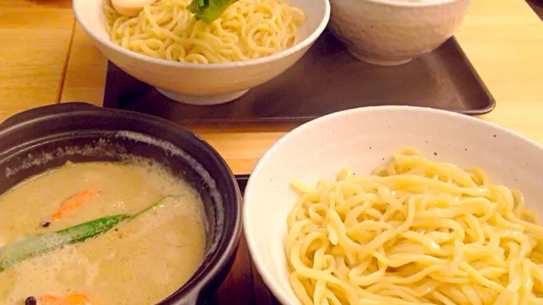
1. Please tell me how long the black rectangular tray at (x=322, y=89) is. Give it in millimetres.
318 mm
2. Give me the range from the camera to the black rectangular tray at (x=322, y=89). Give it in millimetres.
644 mm
